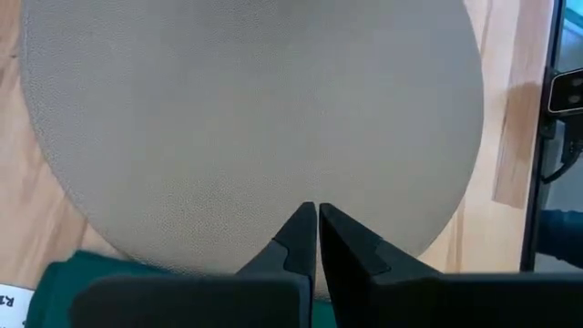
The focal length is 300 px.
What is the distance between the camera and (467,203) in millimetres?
281

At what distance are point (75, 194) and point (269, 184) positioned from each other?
0.416ft

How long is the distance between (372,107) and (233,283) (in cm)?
24.1

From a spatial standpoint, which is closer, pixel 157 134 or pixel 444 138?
pixel 157 134

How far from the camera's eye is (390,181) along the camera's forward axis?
0.839 ft

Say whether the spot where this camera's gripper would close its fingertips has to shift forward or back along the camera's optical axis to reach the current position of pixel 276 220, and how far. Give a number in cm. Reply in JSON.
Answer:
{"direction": "forward", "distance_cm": 11.4}

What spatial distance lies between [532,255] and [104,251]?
39.0cm

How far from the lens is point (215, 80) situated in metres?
0.22

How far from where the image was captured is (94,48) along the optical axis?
0.19m

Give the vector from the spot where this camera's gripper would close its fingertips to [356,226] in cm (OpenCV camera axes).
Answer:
(0.8, -0.2, -2.5)

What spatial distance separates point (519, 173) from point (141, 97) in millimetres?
359

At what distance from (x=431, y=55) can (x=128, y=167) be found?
0.900ft

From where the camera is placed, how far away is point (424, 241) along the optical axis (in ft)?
0.86

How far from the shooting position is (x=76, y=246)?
18.6cm

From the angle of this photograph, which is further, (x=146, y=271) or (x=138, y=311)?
(x=146, y=271)

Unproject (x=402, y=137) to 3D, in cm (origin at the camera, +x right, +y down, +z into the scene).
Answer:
(9.6, -2.7, 26.2)

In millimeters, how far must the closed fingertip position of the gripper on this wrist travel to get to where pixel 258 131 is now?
128

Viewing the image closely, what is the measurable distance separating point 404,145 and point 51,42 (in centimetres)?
27.1

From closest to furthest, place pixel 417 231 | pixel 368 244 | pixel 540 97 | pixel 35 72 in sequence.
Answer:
pixel 368 244 → pixel 35 72 → pixel 417 231 → pixel 540 97

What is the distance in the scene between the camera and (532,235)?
305 millimetres

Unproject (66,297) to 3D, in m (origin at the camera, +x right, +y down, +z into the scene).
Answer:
(-0.133, 0.076, 0.170)

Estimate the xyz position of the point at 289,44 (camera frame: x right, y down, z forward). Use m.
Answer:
(-0.004, -0.098, 0.234)

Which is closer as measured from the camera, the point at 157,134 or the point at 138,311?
the point at 138,311

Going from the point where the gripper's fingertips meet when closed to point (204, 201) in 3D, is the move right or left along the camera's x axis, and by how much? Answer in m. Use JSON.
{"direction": "left", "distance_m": 0.073}

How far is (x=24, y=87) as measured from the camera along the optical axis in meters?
0.18

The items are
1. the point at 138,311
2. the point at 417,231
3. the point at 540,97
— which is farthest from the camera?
the point at 540,97

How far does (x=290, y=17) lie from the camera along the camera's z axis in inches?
9.27
